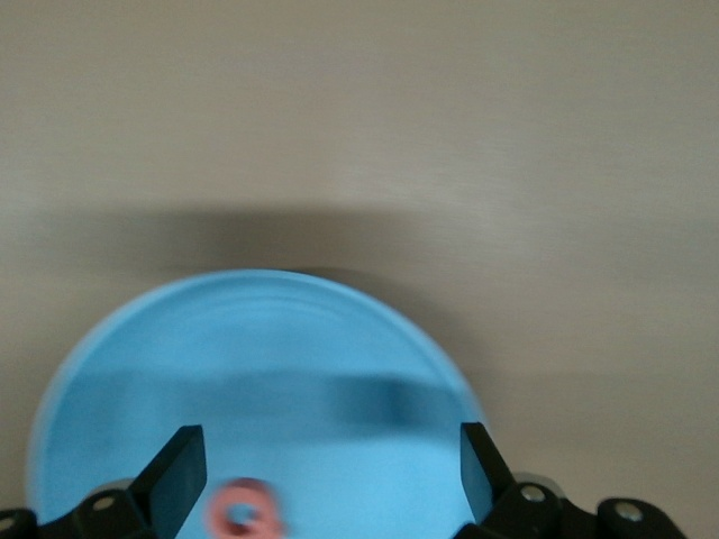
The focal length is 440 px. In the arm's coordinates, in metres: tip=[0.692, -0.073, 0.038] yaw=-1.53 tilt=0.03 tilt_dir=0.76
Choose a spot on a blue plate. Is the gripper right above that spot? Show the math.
Blue plate: at (320, 395)
Where the gripper would land: (339, 390)
Error right in the image: about -0.009 m
Error up in the image: about -0.002 m
Image right, in the arm's axes = (cos(yaw), sin(yaw)) = (cos(-1.53), sin(-1.53)) = (0.041, -0.999)
Image up, in the arm's axes = (-sin(yaw), cos(yaw)) = (0.999, 0.041)
Move = error right * image right + error up * image up = -0.009 * (0.041, -0.999) + (-0.002) * (0.999, 0.041) = (-0.002, 0.009) m
Target = tip + move = (0.692, -0.073) + (-0.002, 0.009) = (0.690, -0.064) m
Length of the move = sqrt((-0.002)^2 + 0.009^2) = 0.009 m
Lined up (within 0.02 m)? 0.009 < 0.02, so yes
